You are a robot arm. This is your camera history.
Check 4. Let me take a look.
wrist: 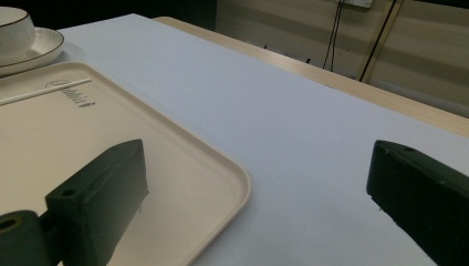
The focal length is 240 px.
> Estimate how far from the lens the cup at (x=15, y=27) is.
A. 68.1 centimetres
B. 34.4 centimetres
B
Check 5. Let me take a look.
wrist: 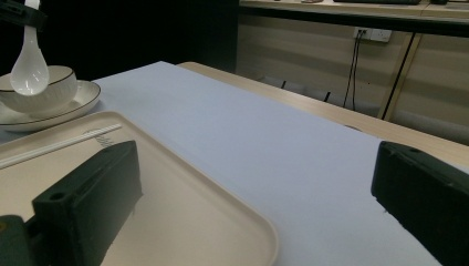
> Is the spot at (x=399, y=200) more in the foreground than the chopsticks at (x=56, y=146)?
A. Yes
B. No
A
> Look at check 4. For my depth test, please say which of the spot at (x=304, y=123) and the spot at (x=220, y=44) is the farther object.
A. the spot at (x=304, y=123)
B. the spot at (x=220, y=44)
B
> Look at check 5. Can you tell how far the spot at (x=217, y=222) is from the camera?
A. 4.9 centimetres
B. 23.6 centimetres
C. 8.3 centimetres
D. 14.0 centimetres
B
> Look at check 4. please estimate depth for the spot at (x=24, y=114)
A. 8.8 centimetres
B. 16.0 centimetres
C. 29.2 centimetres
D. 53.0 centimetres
C
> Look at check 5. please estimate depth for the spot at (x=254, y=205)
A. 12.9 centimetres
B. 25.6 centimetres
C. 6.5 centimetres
B
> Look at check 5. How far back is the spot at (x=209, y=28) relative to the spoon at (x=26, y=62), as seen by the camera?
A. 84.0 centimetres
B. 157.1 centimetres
A
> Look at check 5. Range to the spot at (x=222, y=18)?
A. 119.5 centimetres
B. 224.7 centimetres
A
